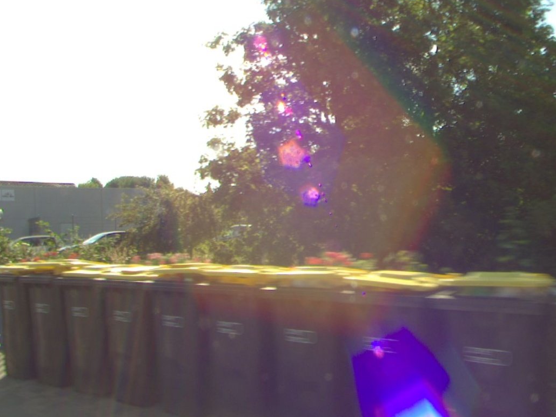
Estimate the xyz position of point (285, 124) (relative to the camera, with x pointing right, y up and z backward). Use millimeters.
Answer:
(240, 2241, -14925)

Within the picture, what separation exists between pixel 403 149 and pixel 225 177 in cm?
488

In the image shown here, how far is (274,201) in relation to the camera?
1297 centimetres

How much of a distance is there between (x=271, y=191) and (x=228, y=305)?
368 inches

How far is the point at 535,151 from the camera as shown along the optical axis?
43.9ft

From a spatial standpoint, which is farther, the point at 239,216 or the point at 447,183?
the point at 239,216

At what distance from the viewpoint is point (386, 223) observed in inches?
536

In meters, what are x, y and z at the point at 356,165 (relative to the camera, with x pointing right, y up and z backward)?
(1.75, 0.92, -11.64)

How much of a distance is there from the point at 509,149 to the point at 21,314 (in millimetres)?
12591

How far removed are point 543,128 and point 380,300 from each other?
45.3 feet

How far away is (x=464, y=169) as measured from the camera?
44.6ft

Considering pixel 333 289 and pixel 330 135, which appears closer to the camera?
pixel 333 289

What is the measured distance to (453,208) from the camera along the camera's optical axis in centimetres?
1404

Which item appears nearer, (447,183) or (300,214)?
(300,214)

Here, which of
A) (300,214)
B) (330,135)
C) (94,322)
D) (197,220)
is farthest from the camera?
(197,220)

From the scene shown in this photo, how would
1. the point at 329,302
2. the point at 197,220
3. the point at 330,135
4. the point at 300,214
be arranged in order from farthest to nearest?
the point at 197,220 → the point at 330,135 → the point at 300,214 → the point at 329,302

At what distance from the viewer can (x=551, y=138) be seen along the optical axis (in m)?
13.2

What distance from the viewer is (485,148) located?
14.3m

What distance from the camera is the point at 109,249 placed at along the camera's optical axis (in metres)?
13.8

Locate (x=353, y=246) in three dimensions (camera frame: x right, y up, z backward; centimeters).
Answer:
(186, -89, -1283)

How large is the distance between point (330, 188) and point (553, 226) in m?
4.98

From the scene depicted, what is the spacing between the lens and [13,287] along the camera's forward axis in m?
5.45

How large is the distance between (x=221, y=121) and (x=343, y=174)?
4.03 meters
